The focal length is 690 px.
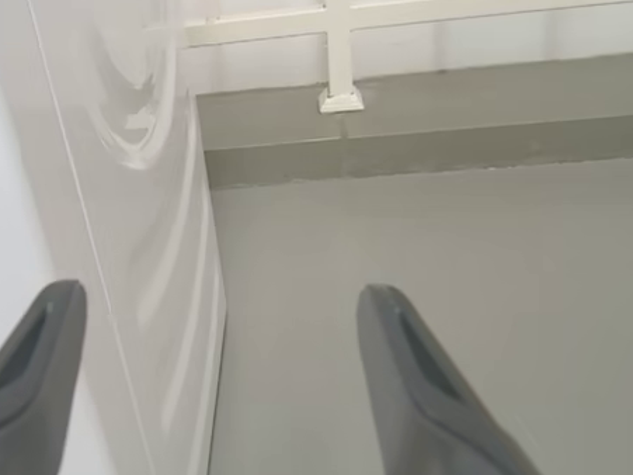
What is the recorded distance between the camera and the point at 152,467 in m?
0.436

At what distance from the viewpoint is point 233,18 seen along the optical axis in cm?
111.8

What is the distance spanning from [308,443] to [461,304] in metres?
0.271

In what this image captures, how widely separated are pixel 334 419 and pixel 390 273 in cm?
25.4

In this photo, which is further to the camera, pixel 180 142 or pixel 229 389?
pixel 229 389

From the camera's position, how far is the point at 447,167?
3.657 ft

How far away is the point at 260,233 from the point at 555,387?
0.448m

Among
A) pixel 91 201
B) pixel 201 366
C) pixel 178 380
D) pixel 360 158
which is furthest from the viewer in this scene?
pixel 360 158

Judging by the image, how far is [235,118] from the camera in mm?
1182

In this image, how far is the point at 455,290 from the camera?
86.0 centimetres

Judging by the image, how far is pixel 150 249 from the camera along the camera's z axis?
0.475m

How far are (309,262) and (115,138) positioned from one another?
555mm

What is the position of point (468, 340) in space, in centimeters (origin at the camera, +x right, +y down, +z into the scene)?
(16.1, 11.2, 78.2)

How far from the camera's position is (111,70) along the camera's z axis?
39.7 cm

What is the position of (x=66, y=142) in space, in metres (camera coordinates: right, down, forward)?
(-0.116, -0.044, 0.312)

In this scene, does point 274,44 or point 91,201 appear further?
point 274,44

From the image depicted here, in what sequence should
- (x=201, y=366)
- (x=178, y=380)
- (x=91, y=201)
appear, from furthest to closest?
1. (x=201, y=366)
2. (x=178, y=380)
3. (x=91, y=201)

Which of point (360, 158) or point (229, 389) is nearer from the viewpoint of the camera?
point (229, 389)

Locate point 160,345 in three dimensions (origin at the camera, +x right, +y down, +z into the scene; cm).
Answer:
(-10.9, 7.7, 48.2)

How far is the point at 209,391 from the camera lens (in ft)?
2.255

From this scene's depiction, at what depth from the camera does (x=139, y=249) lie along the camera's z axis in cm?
44.1

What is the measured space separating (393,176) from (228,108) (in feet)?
1.038

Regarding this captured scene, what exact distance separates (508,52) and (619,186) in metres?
0.342
